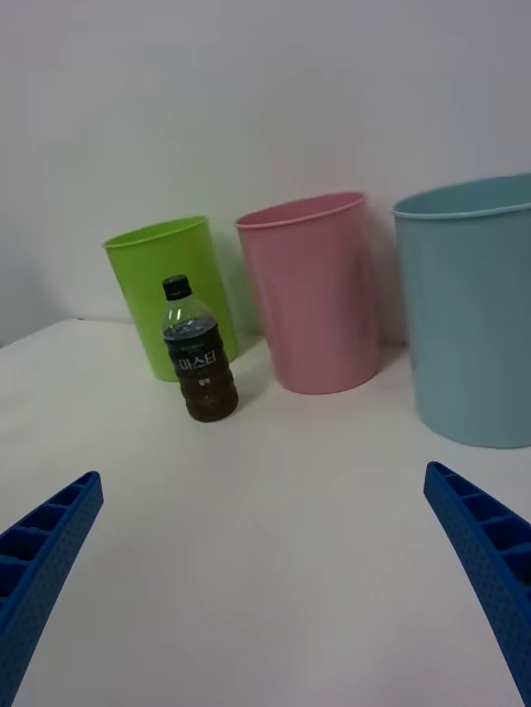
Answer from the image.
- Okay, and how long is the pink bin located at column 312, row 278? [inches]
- 10.4in.
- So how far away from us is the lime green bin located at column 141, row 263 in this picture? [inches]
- 23.2in.
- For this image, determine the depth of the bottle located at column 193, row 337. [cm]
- 50.0cm.
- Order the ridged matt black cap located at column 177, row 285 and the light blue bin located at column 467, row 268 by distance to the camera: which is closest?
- The light blue bin.
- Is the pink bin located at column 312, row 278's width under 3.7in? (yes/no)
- No.
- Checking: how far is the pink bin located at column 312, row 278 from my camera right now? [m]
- 0.482m.
